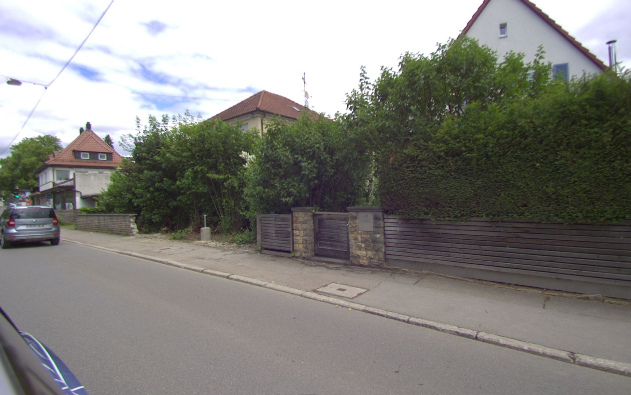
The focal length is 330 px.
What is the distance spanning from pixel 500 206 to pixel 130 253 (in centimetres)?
1014

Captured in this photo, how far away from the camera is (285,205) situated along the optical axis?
919 centimetres

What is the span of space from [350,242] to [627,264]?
449 centimetres

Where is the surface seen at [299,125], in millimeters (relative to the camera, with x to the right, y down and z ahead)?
(-262, -1711, 8112)

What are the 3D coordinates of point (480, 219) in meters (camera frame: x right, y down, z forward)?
(2.86, 0.37, 5.52)

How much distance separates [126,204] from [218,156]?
291 inches

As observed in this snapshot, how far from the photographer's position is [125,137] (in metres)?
16.1

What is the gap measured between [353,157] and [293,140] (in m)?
1.67

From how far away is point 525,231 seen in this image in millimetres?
5161

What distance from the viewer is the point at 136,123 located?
16.3 m

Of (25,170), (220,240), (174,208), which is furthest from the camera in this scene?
(25,170)

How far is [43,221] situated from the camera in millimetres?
12346

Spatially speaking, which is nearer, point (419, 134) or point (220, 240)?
point (419, 134)

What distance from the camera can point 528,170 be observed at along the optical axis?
5.01 m

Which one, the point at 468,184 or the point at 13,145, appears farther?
the point at 13,145

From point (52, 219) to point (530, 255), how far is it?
1528 centimetres

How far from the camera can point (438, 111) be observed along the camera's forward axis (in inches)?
258

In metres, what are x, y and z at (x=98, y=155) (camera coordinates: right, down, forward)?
(-29.28, -5.49, 45.28)

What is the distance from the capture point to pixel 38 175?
4855cm

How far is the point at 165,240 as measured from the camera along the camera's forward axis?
12.7 metres

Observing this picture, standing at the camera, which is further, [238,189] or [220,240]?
[238,189]

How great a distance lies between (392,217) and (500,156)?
2.18 metres

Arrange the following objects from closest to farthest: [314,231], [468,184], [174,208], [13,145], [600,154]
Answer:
[600,154] → [468,184] → [314,231] → [174,208] → [13,145]
